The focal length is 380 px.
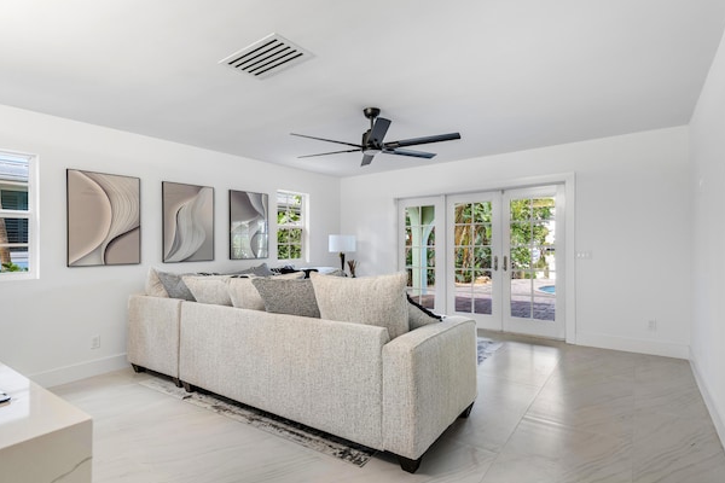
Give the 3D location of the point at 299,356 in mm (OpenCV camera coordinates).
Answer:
(-393, 717, 2337)

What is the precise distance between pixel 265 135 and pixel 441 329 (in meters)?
2.89

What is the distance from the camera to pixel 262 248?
17.2 ft

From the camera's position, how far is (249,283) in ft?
9.13

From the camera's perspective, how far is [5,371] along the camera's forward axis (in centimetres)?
138

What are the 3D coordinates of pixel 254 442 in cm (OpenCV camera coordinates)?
(-66, 122, 228)

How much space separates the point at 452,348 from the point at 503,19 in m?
1.86

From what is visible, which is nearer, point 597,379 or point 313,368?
point 313,368

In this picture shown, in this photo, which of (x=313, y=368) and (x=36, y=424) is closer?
(x=36, y=424)

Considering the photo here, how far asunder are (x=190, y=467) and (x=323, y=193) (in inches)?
188

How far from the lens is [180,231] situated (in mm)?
4308

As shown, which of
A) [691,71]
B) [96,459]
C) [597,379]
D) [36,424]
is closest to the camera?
[36,424]

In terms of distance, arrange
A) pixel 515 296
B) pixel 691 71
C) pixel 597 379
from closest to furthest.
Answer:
pixel 691 71, pixel 597 379, pixel 515 296

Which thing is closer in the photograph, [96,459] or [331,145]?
[96,459]

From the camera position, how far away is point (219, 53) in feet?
7.67

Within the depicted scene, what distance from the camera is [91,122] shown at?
3.60 meters

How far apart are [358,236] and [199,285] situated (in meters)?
3.69

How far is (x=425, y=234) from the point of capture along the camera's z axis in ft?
19.4

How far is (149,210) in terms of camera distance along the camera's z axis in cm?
404

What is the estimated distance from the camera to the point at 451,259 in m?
5.62

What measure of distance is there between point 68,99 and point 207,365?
2.40 meters

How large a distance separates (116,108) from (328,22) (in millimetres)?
2264

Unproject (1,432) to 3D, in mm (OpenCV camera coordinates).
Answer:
(-890, 473, 925)
